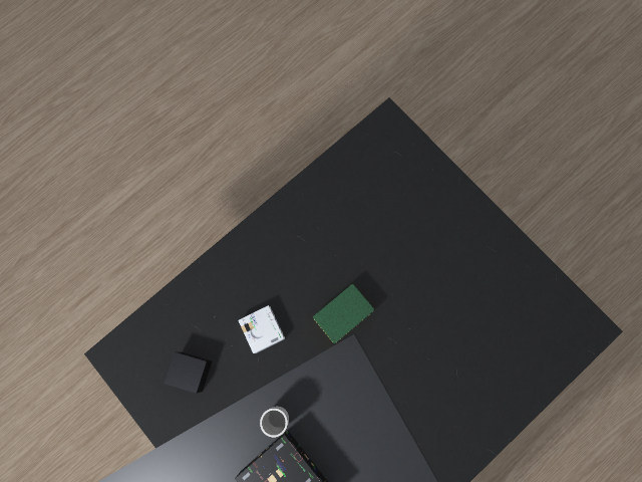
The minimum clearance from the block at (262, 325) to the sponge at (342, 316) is 71 mm.
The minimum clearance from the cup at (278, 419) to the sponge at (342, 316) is 159 mm.
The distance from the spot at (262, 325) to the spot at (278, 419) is 187 mm.
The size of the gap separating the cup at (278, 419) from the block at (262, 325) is 110 mm.
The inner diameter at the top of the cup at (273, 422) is 44 mm.
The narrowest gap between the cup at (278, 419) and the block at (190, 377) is 138 mm.
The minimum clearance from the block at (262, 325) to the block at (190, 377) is 86 mm.
